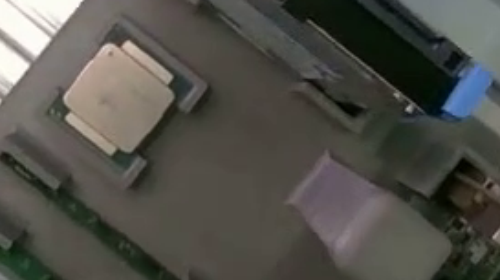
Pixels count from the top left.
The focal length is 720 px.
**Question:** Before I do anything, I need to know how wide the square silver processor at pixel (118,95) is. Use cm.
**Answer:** 4.4 centimeters

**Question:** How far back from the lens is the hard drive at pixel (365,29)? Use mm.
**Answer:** 213 millimeters

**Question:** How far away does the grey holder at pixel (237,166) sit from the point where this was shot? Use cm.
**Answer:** 35.8 centimeters

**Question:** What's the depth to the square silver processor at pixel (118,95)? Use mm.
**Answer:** 343 millimeters

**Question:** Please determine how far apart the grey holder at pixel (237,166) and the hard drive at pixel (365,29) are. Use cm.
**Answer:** 16.1 centimeters

